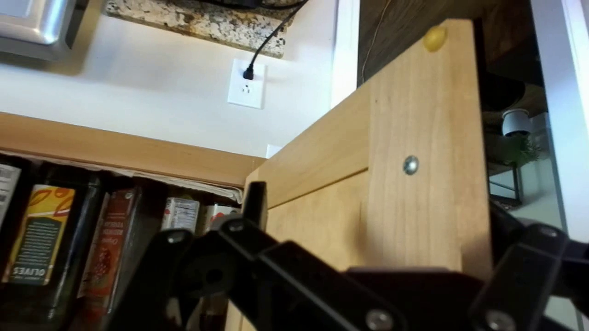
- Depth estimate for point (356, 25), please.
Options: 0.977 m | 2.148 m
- 0.977 m
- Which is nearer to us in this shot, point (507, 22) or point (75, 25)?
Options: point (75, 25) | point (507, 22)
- point (75, 25)
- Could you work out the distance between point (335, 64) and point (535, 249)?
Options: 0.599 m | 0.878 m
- 0.878 m
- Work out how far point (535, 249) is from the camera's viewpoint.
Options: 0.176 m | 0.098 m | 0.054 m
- 0.098 m
